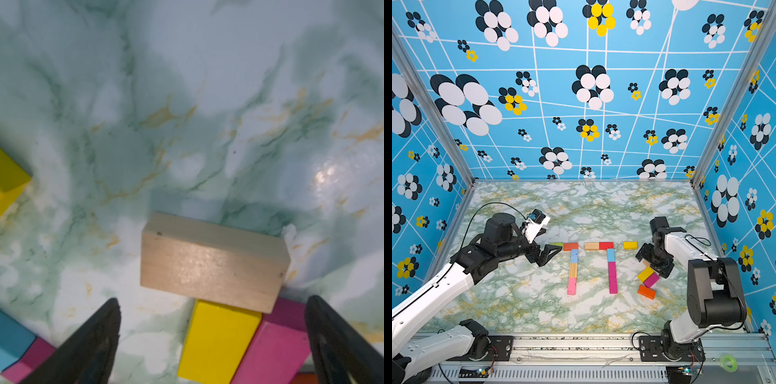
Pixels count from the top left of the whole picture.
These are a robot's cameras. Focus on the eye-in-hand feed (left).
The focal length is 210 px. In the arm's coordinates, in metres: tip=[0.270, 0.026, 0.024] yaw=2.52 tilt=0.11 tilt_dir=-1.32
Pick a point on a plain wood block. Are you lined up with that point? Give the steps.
Plain wood block: at (214, 262)
Going straight down, the gripper lands at: (208, 306)
Gap right in the image ≈ 0.002 m
Gap up in the image ≈ 0.023 m
Image right, in the arm's axes = (cos(yaw), sin(yaw)) = (cos(2.52), sin(2.52)) = (-0.813, 0.582)
Image up, in the arm's axes = (-sin(yaw), cos(yaw)) = (-0.582, -0.813)
Move = gap right × image right + gap up × image up = 0.002 × (-0.813, 0.582) + 0.023 × (-0.582, -0.813) = (-0.015, -0.018) m
New position = tip + move = (0.270, 0.026) + (-0.015, -0.018) = (0.255, 0.008) m
Length of the move = √((-0.015)² + (-0.018)²) = 0.023 m
Lined up (within 0.02 m)? 0.023 ≥ 0.02, so no
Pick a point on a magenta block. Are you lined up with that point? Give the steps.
Magenta block: at (274, 348)
Going straight down, the gripper lands at: (208, 306)
Gap right in the image ≈ 0.031 m
Gap up in the image ≈ -0.023 m
Image right, in the arm's axes = (cos(yaw), sin(yaw)) = (cos(2.52), sin(2.52)) = (-0.813, 0.582)
Image up, in the arm's axes = (-sin(yaw), cos(yaw)) = (-0.582, -0.813)
Move = gap right × image right + gap up × image up = 0.031 × (-0.813, 0.582) + (-0.023) × (-0.582, -0.813) = (-0.012, 0.037) m
New position = tip + move = (0.270, 0.026) + (-0.012, 0.037) = (0.258, 0.063) m
Length of the move = √((-0.012)² + 0.037²) = 0.039 m
Lined up (within 0.02 m)? 0.039 ≥ 0.02, so no
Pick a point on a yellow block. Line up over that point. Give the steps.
Yellow block: at (220, 339)
Going straight down, the gripper lands at: (208, 306)
Gap right in the image ≈ 0.005 m
Gap up in the image ≈ -0.021 m
Image right, in the arm's axes = (cos(yaw), sin(yaw)) = (cos(2.52), sin(2.52)) = (-0.813, 0.582)
Image up, in the arm's axes = (-sin(yaw), cos(yaw)) = (-0.582, -0.813)
Move = gap right × image right + gap up × image up = 0.005 × (-0.813, 0.582) + (-0.021) × (-0.582, -0.813) = (0.008, 0.020) m
New position = tip + move = (0.270, 0.026) + (0.008, 0.020) = (0.278, 0.046) m
Length of the move = √(0.008² + 0.020²) = 0.022 m
Lined up before moving (within 0.02 m)? 0.022 ≥ 0.02, so no
